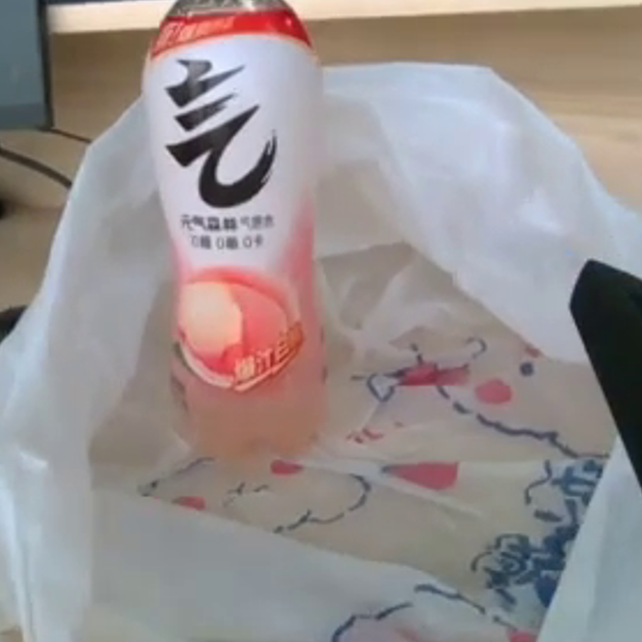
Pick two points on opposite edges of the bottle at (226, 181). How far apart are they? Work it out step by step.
Actual size ≈ 5.9 cm
Edges: (158, 182), (315, 181)
Apparent size = √((315 − 158)² + (182 − 181)²) = 157 px
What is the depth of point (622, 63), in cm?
49.7
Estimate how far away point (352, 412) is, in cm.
35.8
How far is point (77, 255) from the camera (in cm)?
31.8
